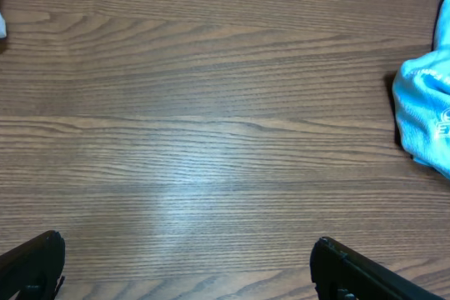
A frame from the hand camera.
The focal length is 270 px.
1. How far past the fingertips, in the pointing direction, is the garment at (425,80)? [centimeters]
~24.1 cm
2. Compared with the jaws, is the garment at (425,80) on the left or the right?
right
